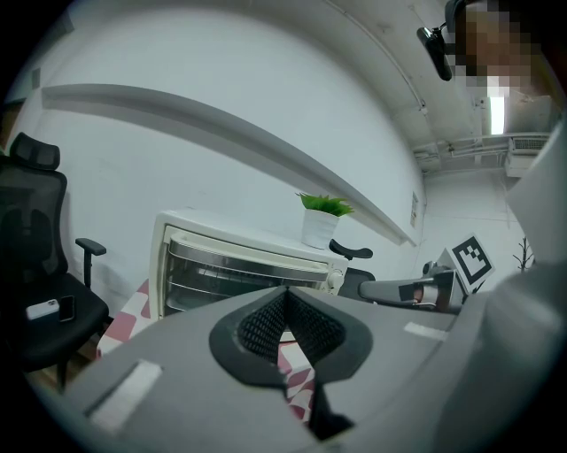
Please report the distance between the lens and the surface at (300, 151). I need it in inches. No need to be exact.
Estimated at 28 in.
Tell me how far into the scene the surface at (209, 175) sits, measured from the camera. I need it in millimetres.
The depth is 638 mm.
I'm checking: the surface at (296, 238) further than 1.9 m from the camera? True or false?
False
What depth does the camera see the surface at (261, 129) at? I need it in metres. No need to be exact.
0.60 m or so.
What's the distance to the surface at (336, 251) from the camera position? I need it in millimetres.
907 mm.
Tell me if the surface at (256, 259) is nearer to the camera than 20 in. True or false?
True
